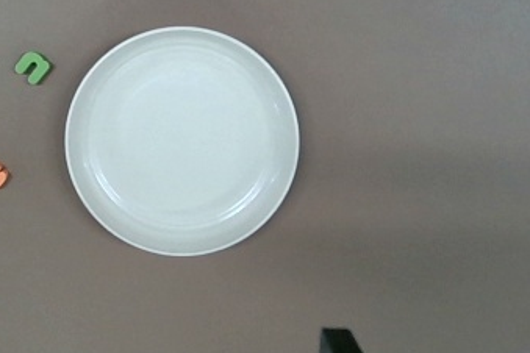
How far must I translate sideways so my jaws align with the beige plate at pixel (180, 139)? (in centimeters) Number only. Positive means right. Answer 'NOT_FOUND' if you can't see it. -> +0.9
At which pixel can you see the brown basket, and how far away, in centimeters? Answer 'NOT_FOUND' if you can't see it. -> NOT_FOUND
